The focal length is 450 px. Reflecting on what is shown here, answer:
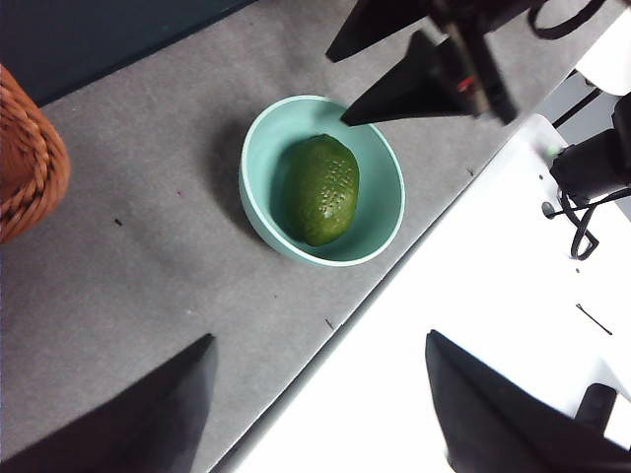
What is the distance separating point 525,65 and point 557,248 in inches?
8.81

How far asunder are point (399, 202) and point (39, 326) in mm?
236

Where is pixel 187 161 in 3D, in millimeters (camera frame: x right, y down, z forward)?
(-94, -53, 312)

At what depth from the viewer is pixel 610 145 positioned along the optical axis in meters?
0.440

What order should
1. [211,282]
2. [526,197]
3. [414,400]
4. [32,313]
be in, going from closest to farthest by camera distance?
[32,313]
[211,282]
[414,400]
[526,197]

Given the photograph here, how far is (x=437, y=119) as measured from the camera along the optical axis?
43.8cm

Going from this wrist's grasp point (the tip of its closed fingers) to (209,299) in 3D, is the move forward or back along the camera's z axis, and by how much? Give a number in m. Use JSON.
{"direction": "forward", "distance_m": 0.171}

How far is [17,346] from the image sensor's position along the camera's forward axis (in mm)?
240

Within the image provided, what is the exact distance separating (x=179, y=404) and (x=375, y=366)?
0.258 meters

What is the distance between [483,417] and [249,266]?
24.2 cm

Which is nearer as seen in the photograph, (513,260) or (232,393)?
(232,393)

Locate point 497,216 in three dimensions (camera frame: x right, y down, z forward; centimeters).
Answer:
(17.1, -2.0, 44.1)

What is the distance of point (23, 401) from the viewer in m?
0.236

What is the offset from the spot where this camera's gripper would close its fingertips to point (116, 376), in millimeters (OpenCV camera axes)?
(-119, 51, 135)

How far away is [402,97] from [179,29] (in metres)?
0.179

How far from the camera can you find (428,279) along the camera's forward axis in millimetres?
382

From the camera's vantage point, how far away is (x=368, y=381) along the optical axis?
33.0 cm

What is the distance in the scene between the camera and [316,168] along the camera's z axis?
29.9cm

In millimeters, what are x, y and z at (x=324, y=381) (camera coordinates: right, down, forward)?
(1, 102, 315)

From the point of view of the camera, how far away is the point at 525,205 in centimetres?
46.4

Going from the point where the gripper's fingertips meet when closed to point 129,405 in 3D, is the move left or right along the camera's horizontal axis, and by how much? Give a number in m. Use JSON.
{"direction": "left", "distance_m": 0.037}

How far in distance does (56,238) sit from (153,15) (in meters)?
0.179

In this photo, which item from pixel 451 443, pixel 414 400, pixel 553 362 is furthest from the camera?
pixel 553 362

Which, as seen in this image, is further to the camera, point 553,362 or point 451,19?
point 553,362

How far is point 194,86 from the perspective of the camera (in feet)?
1.080

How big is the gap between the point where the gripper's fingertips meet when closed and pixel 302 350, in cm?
19.8

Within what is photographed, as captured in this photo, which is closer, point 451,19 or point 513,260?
point 451,19
